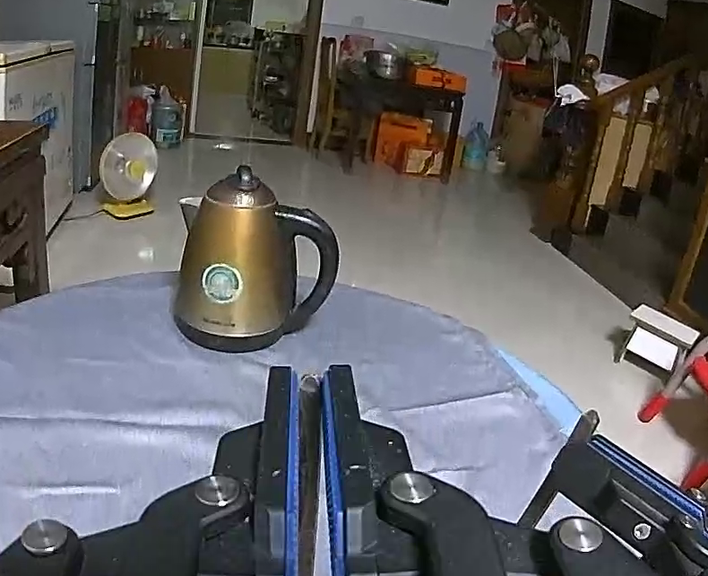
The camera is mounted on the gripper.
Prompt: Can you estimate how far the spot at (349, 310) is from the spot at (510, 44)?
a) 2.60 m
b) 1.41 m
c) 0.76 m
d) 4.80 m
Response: d

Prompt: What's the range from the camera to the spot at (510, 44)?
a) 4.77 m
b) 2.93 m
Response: a

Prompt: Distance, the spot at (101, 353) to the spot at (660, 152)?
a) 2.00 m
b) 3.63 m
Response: b

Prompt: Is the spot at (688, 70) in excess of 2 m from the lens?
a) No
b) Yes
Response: b

